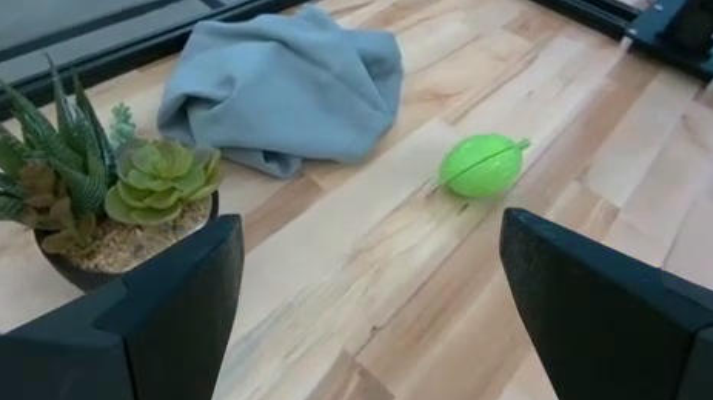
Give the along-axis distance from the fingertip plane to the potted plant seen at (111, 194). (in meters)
0.153m
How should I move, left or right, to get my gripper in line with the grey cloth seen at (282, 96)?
Left
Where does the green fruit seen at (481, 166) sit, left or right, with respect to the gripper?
Right
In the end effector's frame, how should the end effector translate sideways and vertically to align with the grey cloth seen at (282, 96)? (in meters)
0.044m to the left, 0.041m down
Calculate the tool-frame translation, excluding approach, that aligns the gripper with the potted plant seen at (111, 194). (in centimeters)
12.8cm to the left, 6.3cm down
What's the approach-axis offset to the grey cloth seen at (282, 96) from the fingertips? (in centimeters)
28.6cm
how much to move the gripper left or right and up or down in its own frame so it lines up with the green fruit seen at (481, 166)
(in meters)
0.111m to the right, 0.091m down
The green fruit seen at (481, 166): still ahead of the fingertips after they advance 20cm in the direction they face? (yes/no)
Yes
